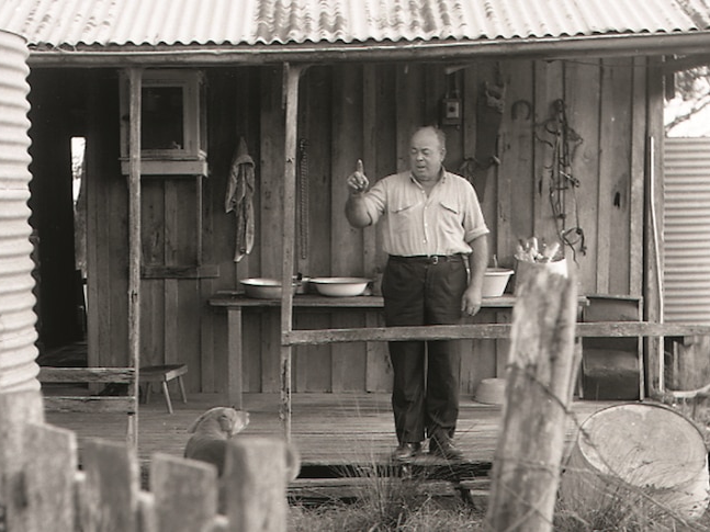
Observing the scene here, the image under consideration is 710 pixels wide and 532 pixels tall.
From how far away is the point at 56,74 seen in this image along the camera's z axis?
308 inches

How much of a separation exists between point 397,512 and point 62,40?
11.9 feet

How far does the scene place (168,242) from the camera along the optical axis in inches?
298

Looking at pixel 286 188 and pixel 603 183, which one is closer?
pixel 286 188

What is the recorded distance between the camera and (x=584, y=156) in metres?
7.61

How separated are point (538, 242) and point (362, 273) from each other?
1.44 metres

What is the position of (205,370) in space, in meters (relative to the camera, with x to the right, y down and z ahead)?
(-1.23, 0.86, 7.68)

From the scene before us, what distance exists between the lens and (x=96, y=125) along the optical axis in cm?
750

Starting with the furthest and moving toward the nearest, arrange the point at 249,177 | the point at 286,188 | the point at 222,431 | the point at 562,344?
the point at 249,177 → the point at 286,188 → the point at 222,431 → the point at 562,344

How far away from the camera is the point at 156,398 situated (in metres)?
7.65

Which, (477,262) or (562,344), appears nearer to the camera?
(562,344)

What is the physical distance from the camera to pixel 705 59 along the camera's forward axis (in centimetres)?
713

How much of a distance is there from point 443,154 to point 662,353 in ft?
9.92

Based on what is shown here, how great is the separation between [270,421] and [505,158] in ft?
9.31

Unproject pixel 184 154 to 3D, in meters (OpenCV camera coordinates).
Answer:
(-1.33, -0.87, 7.25)

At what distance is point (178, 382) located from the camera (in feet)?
24.8

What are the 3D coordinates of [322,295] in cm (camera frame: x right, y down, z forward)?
(-26, 23, 729)

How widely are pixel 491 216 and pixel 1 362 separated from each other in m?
4.50

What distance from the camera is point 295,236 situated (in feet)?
25.0

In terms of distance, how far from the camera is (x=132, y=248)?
5890 millimetres

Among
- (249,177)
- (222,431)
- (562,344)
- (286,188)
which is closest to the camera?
(562,344)

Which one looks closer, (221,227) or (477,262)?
(477,262)

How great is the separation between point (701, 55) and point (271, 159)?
3375 mm
